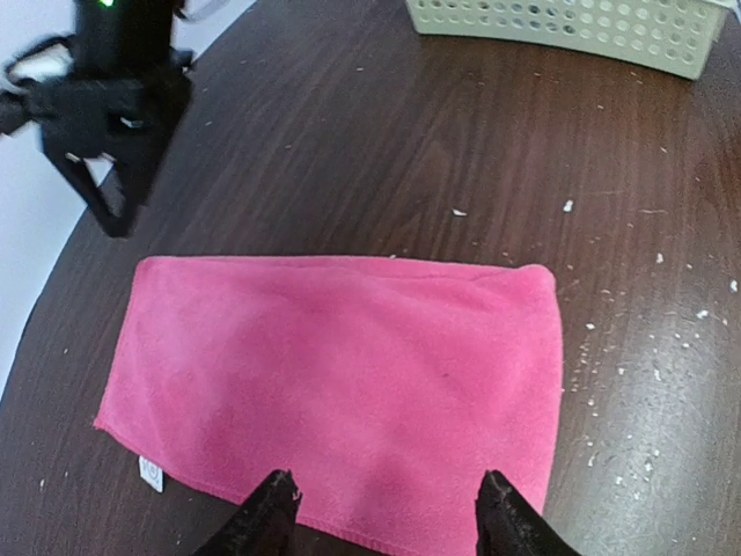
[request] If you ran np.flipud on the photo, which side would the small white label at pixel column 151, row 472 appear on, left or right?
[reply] Left
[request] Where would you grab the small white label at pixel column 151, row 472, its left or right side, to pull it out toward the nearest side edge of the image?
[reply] Left
